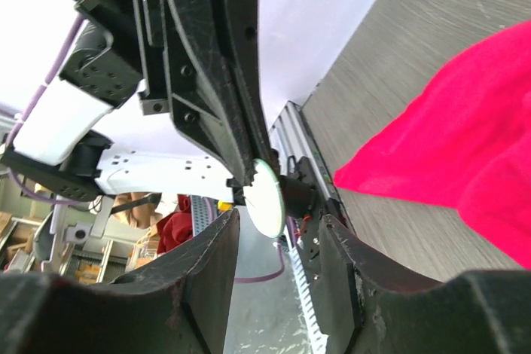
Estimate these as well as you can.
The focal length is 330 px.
Prompt: How far would the fingers have to move in a straight line to touch the red garment at x=487, y=151?
Response: 10.2 inches

